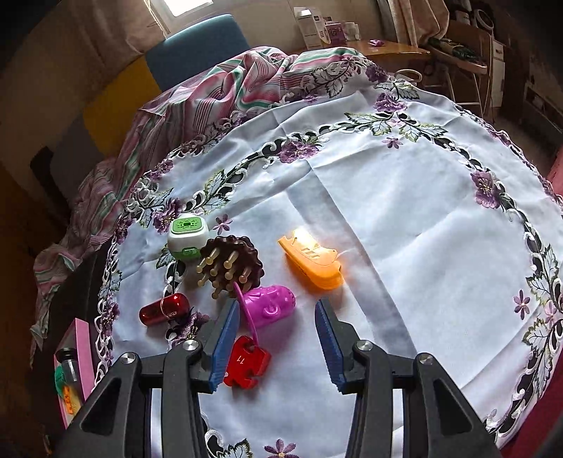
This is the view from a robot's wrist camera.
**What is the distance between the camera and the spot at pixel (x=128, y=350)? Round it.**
22 cm.

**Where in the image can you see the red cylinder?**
(x=163, y=309)

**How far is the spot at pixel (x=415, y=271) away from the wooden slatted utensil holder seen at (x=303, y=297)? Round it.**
I don't see any wooden slatted utensil holder in this image.

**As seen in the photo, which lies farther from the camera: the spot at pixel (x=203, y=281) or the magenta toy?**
I think the spot at pixel (x=203, y=281).

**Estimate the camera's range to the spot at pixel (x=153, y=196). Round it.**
About 38 cm.

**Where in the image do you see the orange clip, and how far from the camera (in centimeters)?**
(x=311, y=259), 18 cm

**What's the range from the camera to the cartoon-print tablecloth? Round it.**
This photo doesn't show any cartoon-print tablecloth.

